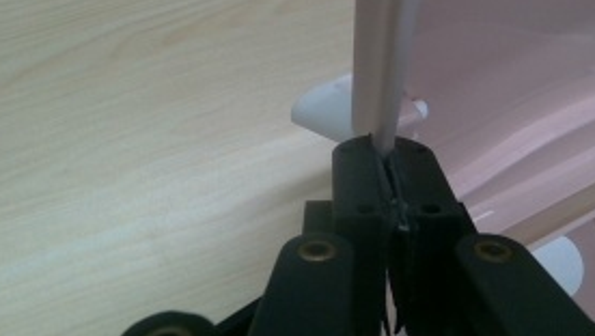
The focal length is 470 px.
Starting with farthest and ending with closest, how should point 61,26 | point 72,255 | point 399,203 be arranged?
point 61,26, point 72,255, point 399,203

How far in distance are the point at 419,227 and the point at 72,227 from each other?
268 millimetres

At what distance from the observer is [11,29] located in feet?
1.018

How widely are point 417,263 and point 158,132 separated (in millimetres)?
259

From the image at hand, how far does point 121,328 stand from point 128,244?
0.161 feet

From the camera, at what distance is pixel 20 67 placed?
307mm

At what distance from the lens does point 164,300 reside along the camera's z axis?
0.966 feet

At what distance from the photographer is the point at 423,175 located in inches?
3.63

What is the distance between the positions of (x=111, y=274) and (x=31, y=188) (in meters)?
0.071

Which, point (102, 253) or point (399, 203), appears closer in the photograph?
point (399, 203)

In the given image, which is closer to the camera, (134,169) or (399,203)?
(399,203)

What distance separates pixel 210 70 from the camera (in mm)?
321

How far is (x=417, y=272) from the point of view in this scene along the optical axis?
0.080 m

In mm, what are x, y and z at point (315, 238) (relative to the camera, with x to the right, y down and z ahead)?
(3, 11, 77)

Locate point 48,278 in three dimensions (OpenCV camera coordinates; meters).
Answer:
(-0.145, 0.065, 0.289)

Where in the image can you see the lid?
[576, 29]

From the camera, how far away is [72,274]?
29.1cm

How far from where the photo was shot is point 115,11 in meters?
0.320
